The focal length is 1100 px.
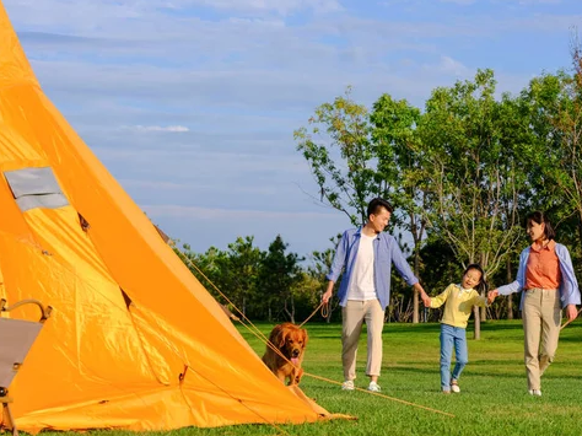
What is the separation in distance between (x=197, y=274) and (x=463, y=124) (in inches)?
592

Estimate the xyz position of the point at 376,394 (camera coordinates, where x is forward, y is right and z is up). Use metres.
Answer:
(11.12, 0.86, -1.79)

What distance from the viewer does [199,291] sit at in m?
8.94

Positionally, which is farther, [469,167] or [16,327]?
[469,167]

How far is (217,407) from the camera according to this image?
28.8 feet

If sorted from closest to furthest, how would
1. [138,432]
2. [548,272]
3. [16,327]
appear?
[16,327]
[138,432]
[548,272]

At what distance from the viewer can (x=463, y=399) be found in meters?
11.6

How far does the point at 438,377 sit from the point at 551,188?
97.0 feet

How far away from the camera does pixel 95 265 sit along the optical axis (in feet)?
28.8

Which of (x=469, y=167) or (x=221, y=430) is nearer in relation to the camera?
(x=221, y=430)

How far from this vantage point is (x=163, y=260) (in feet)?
28.0

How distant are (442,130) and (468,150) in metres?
1.58

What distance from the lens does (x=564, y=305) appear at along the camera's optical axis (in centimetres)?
1251

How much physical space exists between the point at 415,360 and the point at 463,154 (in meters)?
17.4

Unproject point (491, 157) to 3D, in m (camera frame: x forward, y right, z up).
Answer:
(44.62, 8.15, 2.44)

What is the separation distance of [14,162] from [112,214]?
33.0 inches

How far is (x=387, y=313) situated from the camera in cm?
6073

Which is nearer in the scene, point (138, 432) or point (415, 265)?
point (138, 432)

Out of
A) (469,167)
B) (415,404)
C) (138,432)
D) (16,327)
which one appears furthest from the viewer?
(469,167)

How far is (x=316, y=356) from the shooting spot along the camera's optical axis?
3030 cm

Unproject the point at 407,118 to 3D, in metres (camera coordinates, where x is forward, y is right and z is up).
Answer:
(50.97, 5.38, 4.61)

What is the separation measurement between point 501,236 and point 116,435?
36.8 meters

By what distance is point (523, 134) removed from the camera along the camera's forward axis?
4504 centimetres
